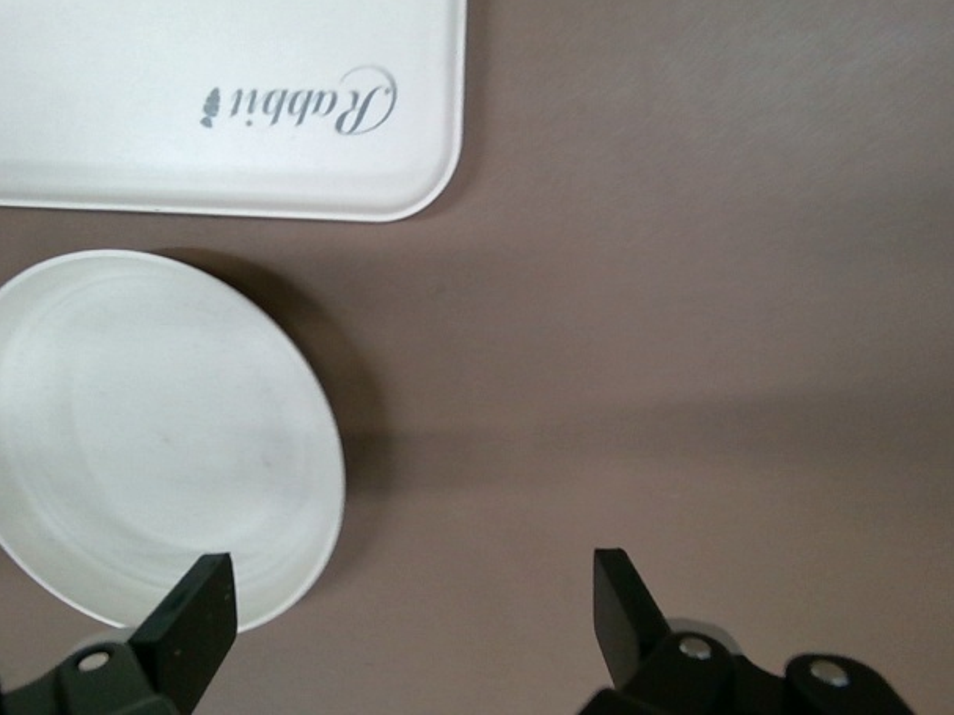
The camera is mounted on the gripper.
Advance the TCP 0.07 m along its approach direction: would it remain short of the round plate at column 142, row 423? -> yes
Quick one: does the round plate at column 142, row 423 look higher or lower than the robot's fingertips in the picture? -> higher
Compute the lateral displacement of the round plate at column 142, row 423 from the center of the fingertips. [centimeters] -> left by 15 cm
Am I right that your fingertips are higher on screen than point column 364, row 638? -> yes
